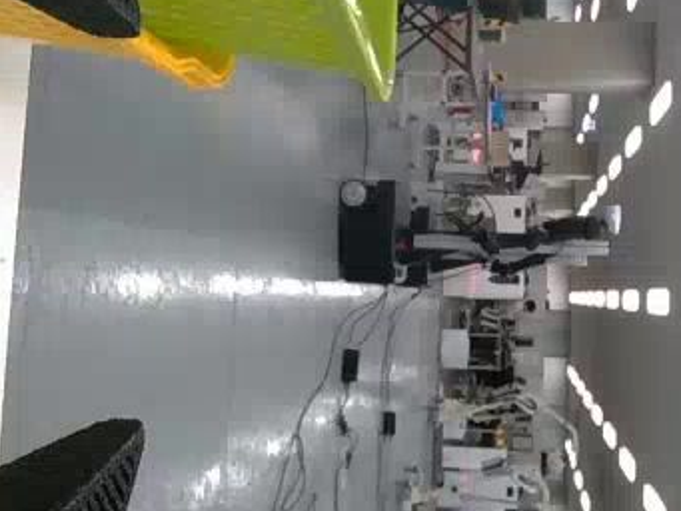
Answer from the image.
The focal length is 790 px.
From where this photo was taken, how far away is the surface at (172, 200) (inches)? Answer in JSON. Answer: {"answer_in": 97.9}
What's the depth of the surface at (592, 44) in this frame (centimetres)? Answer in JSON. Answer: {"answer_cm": 729.5}
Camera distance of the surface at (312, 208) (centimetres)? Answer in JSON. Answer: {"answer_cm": 400.2}
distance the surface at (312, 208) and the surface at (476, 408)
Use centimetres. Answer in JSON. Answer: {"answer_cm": 501.0}
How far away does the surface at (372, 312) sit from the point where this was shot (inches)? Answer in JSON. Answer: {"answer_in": 215.3}
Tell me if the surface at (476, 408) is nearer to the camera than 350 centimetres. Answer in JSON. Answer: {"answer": false}
